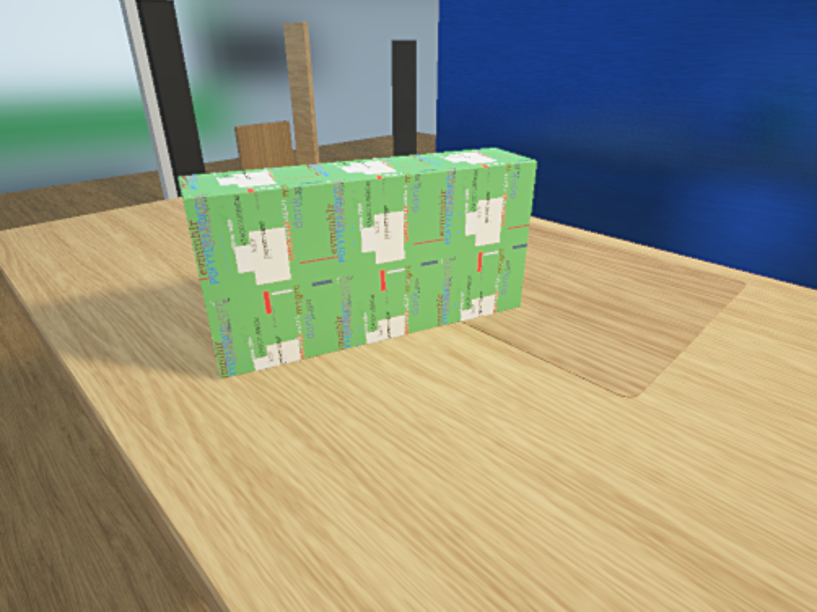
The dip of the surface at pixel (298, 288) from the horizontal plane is 90°.
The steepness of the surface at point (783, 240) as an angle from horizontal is 90°.
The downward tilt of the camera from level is 28°.
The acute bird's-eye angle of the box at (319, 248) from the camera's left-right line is 25°.
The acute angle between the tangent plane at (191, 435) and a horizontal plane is 0°.
